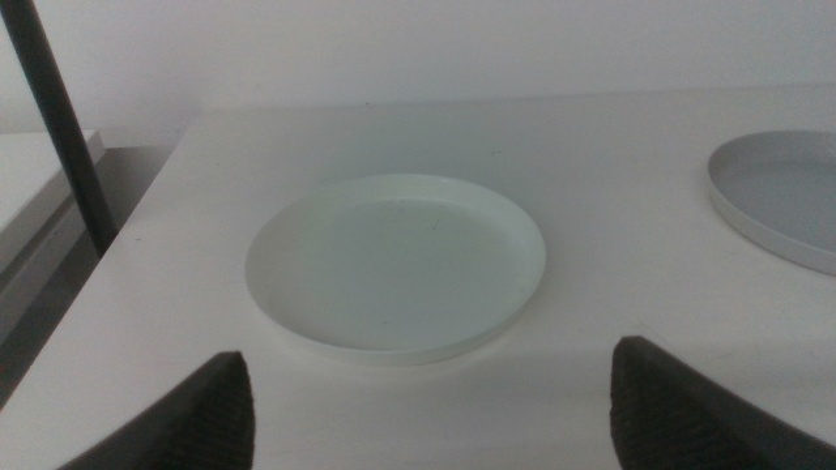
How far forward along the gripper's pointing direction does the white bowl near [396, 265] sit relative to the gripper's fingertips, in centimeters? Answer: 25.5 cm
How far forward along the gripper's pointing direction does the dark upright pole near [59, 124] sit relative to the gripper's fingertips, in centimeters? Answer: 27.8 cm
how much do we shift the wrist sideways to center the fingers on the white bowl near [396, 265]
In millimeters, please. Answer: left: 18 mm
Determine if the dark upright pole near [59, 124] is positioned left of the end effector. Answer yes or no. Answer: yes
